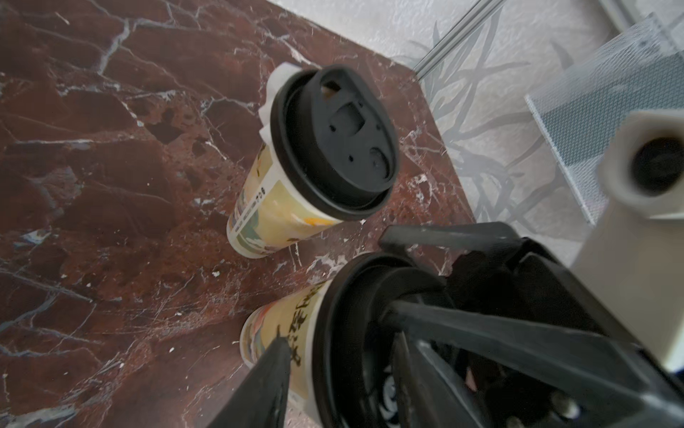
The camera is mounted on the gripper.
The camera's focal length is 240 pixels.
range to the black lid @ 333,134 from gripper tips - 9 cm.
